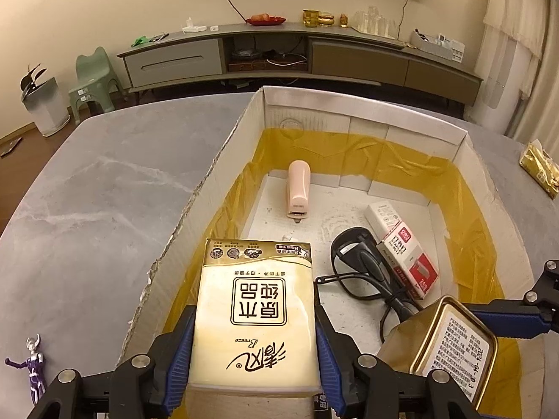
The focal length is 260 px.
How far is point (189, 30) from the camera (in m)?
1.130
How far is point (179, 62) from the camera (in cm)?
115.3
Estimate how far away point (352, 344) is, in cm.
8.6
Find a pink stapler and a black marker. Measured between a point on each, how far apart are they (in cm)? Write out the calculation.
Pink stapler: pixel (298, 188), depth ~ 24.5 cm
Black marker: pixel (322, 416), depth ~ 15.5 cm
Gap in the image plane ~ 18.1 cm
Depth gap = 24.5 - 15.5 = 9.0 cm
Distance = sqrt(gap in the image plane**2 + depth gap**2) = sqrt(18.1**2 + 9.0**2) = 20.2 cm
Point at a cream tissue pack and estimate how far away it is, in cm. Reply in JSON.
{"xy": [256, 317], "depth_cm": 10.2}
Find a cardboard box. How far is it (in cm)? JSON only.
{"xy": [364, 124], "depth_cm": 21.2}
